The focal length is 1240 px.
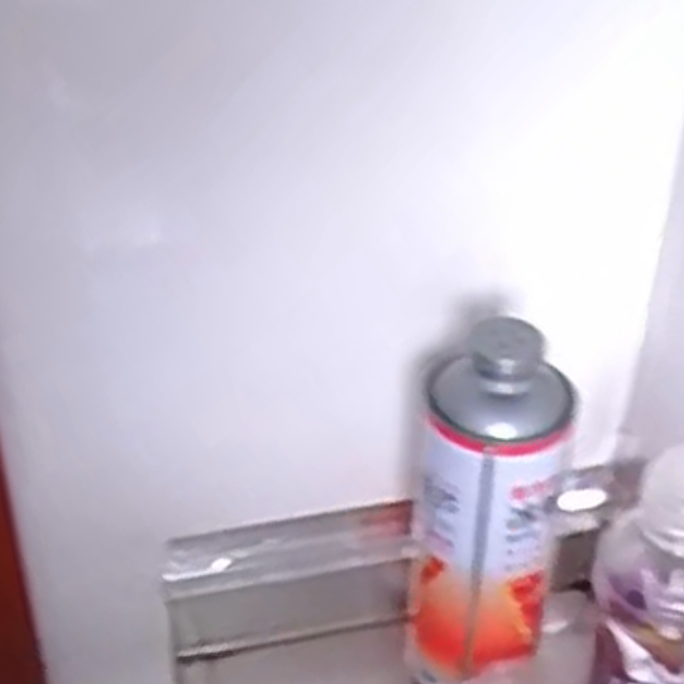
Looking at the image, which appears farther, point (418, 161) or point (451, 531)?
point (418, 161)

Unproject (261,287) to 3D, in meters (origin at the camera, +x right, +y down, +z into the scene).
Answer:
(-0.056, -0.038, 0.865)

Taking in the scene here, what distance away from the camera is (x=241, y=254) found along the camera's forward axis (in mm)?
851

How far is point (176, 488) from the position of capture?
0.90 m

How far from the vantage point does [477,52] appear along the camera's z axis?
785 mm

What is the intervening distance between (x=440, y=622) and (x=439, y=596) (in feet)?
0.07

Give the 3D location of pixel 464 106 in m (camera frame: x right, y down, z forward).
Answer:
(0.079, -0.153, 0.813)

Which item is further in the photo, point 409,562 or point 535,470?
point 409,562

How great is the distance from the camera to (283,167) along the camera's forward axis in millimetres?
825

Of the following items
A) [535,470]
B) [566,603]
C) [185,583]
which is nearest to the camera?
[535,470]

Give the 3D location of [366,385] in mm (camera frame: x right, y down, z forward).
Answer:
(17, 31, 884)

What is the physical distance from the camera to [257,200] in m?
0.83

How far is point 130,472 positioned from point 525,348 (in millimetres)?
368

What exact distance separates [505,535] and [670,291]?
17.9 centimetres

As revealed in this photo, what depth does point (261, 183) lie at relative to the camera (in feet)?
2.71

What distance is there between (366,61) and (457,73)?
5.9 centimetres

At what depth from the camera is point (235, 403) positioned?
888mm

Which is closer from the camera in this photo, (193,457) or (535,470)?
(535,470)

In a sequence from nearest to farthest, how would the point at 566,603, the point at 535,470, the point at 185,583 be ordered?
the point at 535,470
the point at 185,583
the point at 566,603

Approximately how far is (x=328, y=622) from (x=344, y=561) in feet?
0.15

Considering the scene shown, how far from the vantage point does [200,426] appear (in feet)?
2.92

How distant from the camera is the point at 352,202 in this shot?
2.771ft

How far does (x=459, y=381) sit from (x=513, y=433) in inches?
1.57
